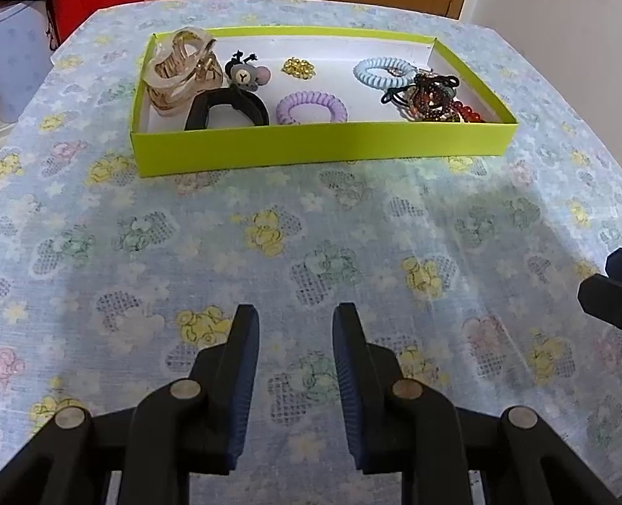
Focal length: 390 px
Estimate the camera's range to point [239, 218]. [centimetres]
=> The depth is 21.0 cm.
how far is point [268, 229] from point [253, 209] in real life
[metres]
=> My estimate is 0.016 m.
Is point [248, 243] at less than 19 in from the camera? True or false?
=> true
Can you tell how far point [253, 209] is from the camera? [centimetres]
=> It's 21.5 cm away.
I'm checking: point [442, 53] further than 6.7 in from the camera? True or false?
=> true
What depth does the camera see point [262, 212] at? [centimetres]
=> 21.5 cm.
